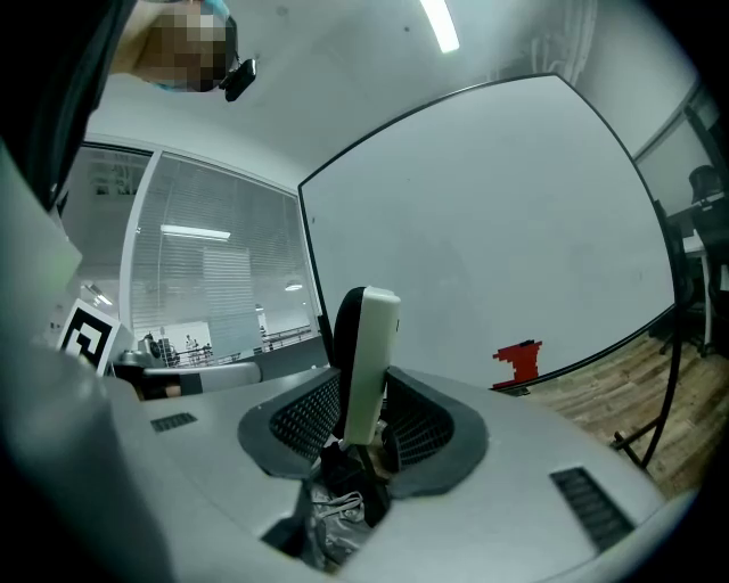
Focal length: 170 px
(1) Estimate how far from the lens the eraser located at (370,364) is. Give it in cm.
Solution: 10.3
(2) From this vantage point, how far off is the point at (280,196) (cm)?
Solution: 137.9
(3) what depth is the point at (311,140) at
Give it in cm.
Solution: 130.5
